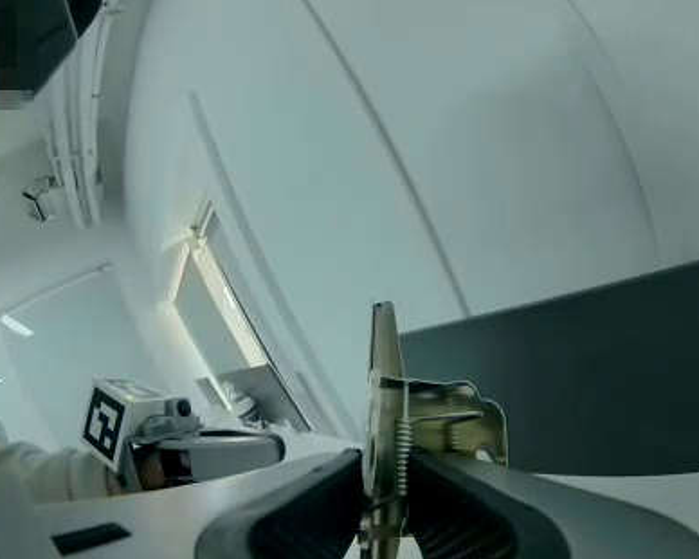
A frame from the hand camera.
Is the separation between the point at <161, 253> and the camera under 3000 mm?
yes
Estimate how far the point at <568, 442> lies from the point at <163, 291> in the physical scene. Answer in millimeters.
2409 mm
Does the point at <579, 368> lie beyond 100 mm of the camera?
yes
What distance separates the point at <163, 291> from the camera in millimeters?
1932 mm
From the camera, how far is the point at <260, 170> in millimeters?
608 mm
Estimate how far from the lens the point at <568, 442> is. Answer in millimeters.
207 mm
distance camera the point at <235, 94>
Answer in millimeters.
595 mm
What distance separates the point at <635, 359> from the camera in millimeters?
151 mm
